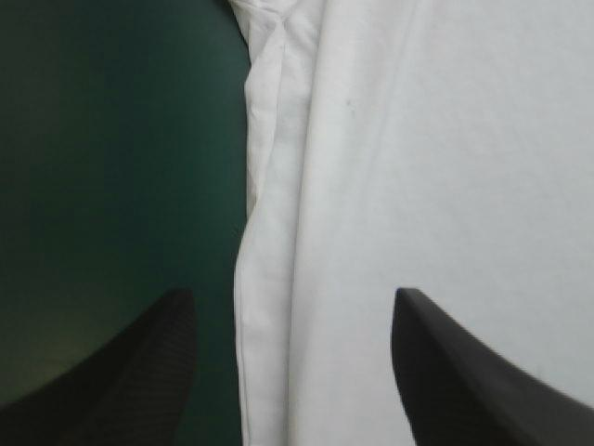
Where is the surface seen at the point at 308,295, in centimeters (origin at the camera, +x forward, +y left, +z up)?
(24.9, -0.8, -5.2)

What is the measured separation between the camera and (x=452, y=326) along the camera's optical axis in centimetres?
9.6

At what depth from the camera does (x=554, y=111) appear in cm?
29.3

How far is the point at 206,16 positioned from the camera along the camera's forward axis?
29.2cm

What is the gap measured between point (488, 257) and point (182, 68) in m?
0.217

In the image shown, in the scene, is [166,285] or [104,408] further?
[166,285]

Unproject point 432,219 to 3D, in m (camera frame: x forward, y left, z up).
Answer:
(0.274, -0.083, -0.012)

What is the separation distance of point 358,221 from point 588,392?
0.160m

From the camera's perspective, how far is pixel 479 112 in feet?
0.950

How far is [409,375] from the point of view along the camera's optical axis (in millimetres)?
105

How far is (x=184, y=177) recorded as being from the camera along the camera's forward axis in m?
0.270

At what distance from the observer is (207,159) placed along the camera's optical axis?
0.897 feet

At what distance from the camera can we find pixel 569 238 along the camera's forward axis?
278 mm

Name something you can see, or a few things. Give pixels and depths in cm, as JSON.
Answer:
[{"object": "T-shirt", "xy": [445, 185], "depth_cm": 27.9}]

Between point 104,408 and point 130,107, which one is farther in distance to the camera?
point 130,107

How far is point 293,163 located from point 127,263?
0.111 metres

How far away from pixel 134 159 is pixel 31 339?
0.111 metres
